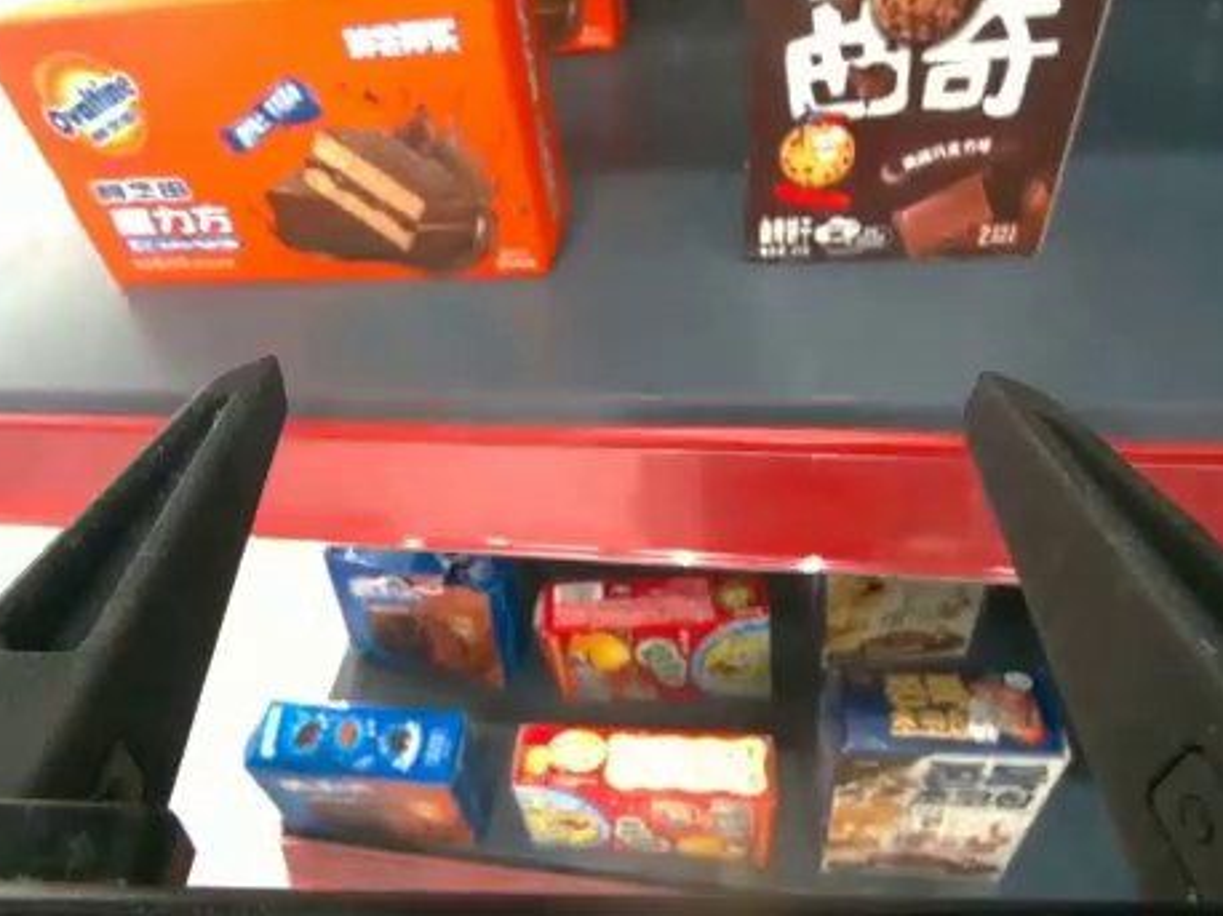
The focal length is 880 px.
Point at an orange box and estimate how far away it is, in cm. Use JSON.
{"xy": [284, 110], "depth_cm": 26.8}
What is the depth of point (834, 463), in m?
0.23
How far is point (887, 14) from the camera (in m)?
0.23
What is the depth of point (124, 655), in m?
0.08
